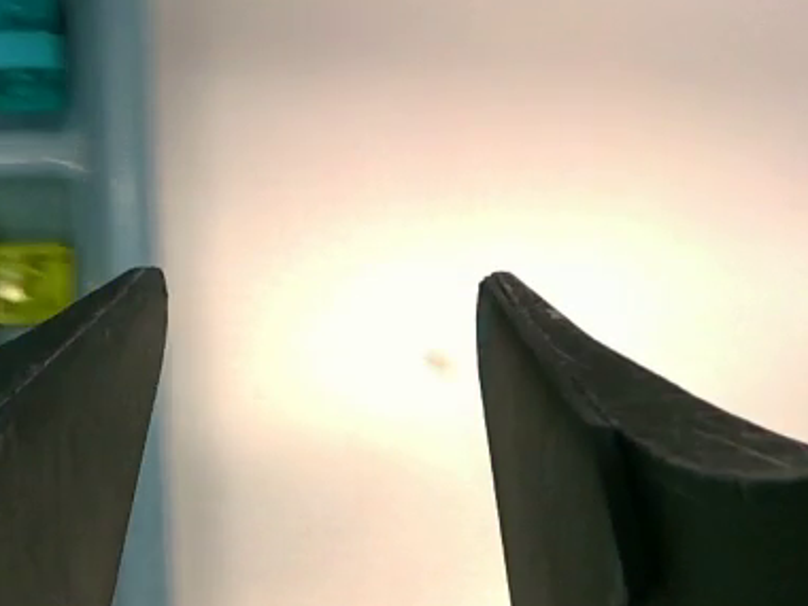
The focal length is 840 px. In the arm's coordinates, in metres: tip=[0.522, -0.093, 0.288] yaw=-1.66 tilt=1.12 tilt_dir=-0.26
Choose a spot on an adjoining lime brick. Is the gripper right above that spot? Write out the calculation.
Adjoining lime brick: at (37, 273)
Where the gripper would land: (150, 335)
Offset right in the image ≈ -0.052 m
Offset up in the image ≈ 0.023 m
Image right, in the arm's axes = (cos(yaw), sin(yaw)) = (cos(-1.66), sin(-1.66)) = (-0.089, -0.996)
Image up, in the arm's axes = (-sin(yaw), cos(yaw)) = (0.996, -0.089)
Move = offset right × image right + offset up × image up = -0.052 × (-0.089, -0.996) + 0.023 × (0.996, -0.089) = (0.028, 0.050) m
Goal = tip + move = (0.522, -0.093) + (0.028, 0.050) = (0.550, -0.043) m
Length of the move = √(0.028² + 0.050²) = 0.057 m
Lined up (within 0.02 m)? 0.057 ≥ 0.02, so no
